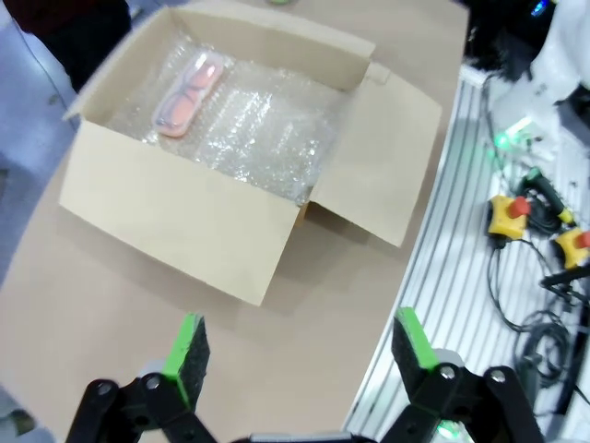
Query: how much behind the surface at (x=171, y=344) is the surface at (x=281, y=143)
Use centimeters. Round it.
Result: By about 8 cm.
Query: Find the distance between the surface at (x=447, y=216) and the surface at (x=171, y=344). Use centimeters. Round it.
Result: approx 56 cm
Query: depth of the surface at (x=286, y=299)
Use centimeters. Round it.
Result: 44 cm from the camera.
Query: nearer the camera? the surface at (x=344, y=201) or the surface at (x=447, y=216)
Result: The surface at (x=344, y=201) is nearer the lens.
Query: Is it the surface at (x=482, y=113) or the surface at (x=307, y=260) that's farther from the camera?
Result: The surface at (x=482, y=113) is farther.
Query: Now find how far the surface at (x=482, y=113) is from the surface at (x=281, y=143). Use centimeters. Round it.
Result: Approximately 58 cm.
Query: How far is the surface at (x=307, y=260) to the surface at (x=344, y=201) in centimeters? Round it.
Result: Around 11 cm, point to point.
